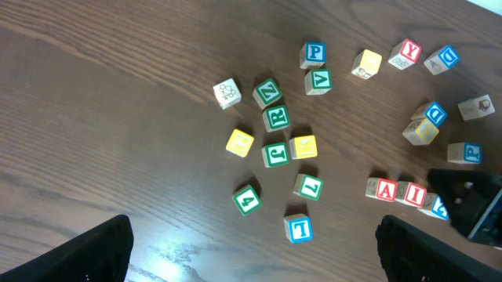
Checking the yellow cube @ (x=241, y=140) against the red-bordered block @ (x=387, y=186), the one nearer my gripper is the yellow cube.
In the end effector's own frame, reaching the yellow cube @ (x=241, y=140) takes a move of 1.6 cm to the left, 8.2 cm down and 24.4 cm forward.
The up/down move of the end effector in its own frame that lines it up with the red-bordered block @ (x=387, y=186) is 15.0 cm down.
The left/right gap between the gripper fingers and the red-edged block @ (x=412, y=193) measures 23.5 cm to the right.
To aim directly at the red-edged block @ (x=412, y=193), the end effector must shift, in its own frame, down.
